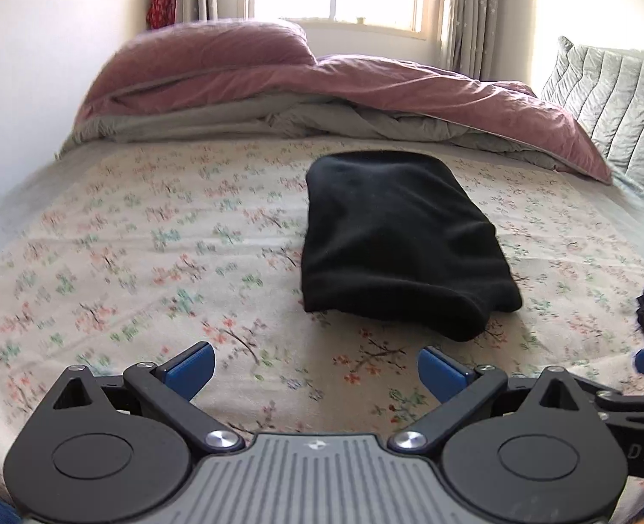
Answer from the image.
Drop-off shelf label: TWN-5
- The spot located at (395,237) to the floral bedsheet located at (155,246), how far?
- 26.4 cm
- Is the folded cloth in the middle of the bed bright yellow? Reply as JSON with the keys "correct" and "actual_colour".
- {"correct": false, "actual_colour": "black"}
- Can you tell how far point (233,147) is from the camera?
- 61.3 cm
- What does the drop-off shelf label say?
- The drop-off shelf label says TWN-5.
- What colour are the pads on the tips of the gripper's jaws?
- Blue
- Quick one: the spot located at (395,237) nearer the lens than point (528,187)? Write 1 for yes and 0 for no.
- 1
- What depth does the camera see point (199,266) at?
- 30.9 cm
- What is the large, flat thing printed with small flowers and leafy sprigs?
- A floral bedsheet
